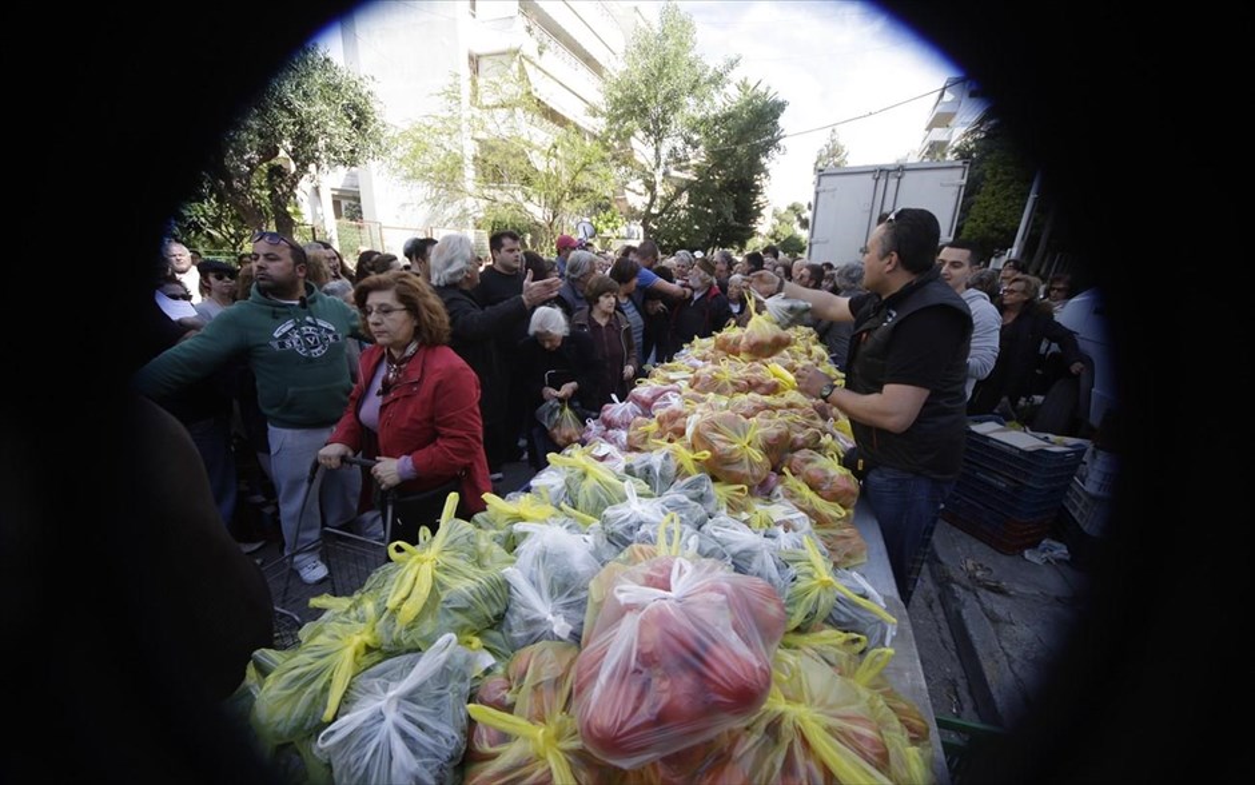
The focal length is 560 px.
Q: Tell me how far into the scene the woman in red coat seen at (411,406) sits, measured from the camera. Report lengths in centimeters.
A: 217.3
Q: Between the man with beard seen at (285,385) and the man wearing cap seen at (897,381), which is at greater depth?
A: man with beard
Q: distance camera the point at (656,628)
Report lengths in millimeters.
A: 1049
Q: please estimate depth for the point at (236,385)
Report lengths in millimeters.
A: 2911
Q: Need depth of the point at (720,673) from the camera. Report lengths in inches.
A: 40.2
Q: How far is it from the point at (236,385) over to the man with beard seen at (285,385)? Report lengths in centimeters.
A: 52.0
